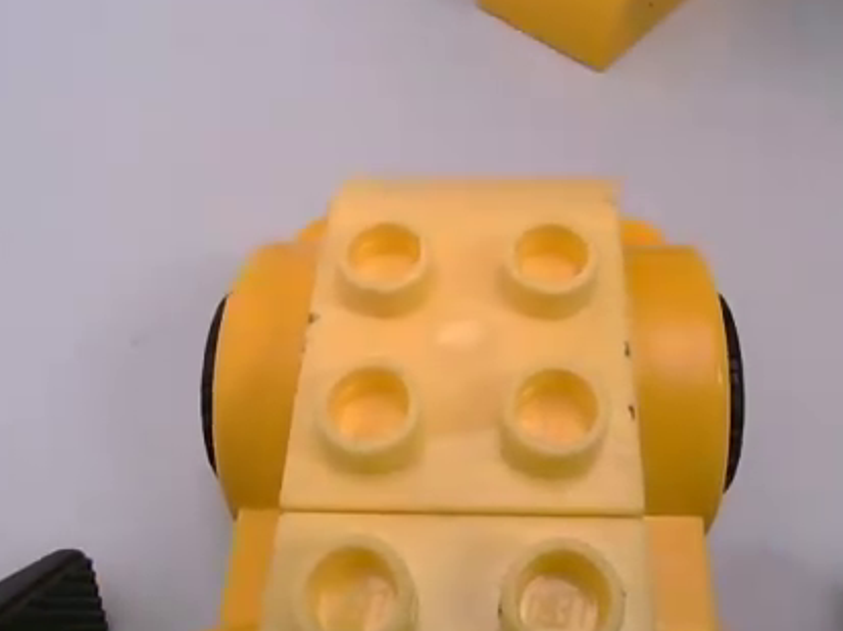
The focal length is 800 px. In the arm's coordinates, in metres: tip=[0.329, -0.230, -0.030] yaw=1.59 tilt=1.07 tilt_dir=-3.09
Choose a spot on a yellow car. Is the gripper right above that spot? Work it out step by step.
Yellow car: pixel (462, 419)
Where the gripper would land: (486, 591)
Offset right in the image: about 0.000 m
Offset up in the image: about 0.006 m
Image right, in the arm's axes = (cos(yaw), sin(yaw)) = (cos(1.59), sin(1.59)) = (-0.019, 1.000)
Image up, in the arm's axes = (-sin(yaw), cos(yaw)) = (-1.000, -0.019)
Move = offset right * image right + offset up * image up = 0.000 * (-0.019, 1.000) + 0.006 * (-1.000, -0.019) = (-0.006, 0.000) m
Goal = tip + move = (0.329, -0.230) + (-0.006, 0.000) = (0.323, -0.230) m
Length of the move = sqrt((-0.006)^2 + 0.000^2) = 0.006 m
Lined up (within 0.02 m)? 0.006 < 0.02, so yes
